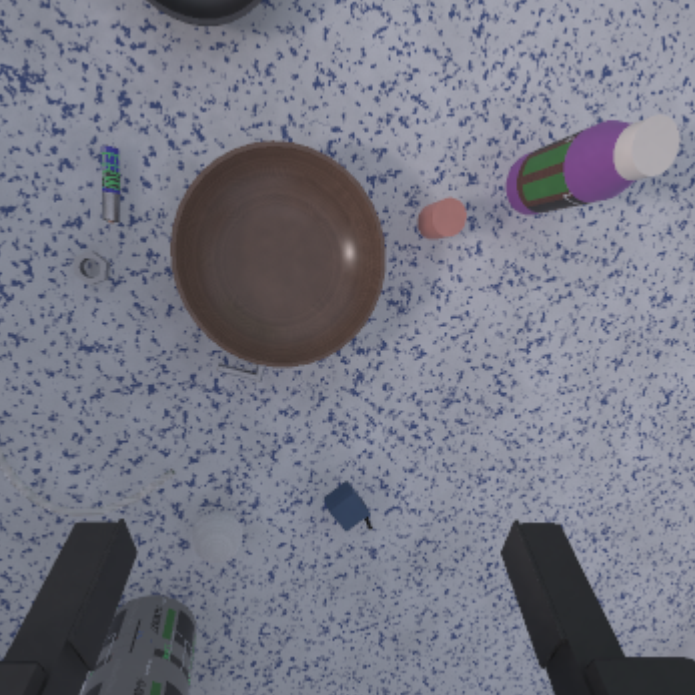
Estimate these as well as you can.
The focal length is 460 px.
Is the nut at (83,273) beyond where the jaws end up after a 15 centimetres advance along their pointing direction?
yep

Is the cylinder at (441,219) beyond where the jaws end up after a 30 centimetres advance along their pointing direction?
nope

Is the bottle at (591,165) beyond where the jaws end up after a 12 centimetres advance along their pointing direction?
yep

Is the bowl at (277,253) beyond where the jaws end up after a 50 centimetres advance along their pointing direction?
nope

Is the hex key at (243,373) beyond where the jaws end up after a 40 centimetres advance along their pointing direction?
nope

